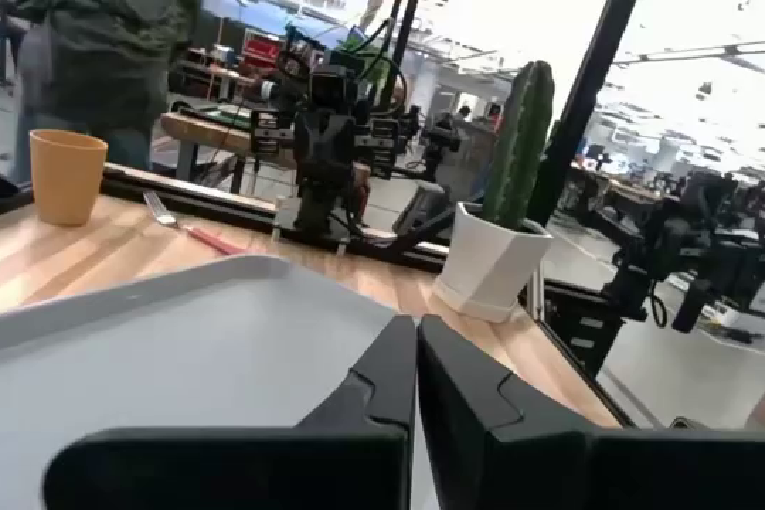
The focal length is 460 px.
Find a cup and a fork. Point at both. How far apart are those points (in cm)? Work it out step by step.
Cup: pixel (67, 153), depth ≈ 53.4 cm
Fork: pixel (165, 218), depth ≈ 67.4 cm
Offset across the image ≈ 8.1 cm
Depth offset = 67.4 − 53.4 = 14.0 cm
Straight-line distance = √(offset across the image² + depth offset²) = √(8.1² + 14.0²) = 16.2 cm
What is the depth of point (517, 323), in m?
0.697
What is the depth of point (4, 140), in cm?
365.6
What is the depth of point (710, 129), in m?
4.533
